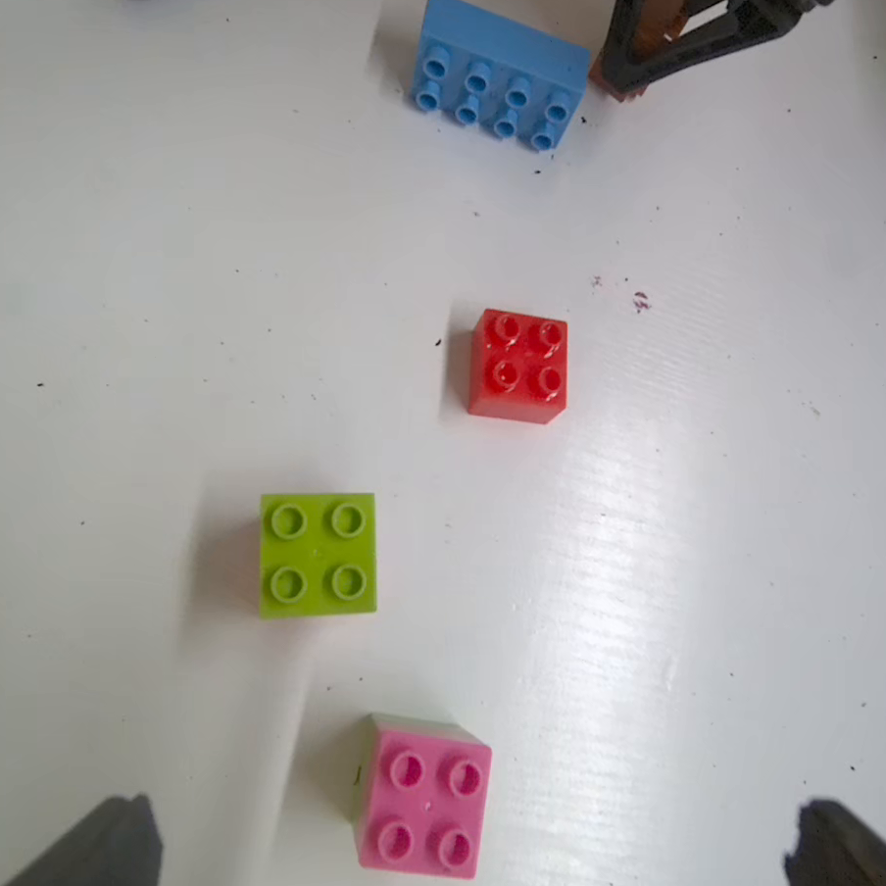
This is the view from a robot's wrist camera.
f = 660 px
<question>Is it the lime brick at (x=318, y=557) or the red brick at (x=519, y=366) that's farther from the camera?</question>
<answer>red brick</answer>
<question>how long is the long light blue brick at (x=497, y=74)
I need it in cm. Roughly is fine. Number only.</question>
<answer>6</answer>
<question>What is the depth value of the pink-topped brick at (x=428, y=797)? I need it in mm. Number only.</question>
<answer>176</answer>
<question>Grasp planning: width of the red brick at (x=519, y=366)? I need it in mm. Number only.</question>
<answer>34</answer>
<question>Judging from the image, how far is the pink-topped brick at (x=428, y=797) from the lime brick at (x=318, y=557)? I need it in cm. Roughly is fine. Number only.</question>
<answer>7</answer>
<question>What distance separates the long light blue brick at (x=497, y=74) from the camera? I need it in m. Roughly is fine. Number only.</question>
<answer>0.24</answer>
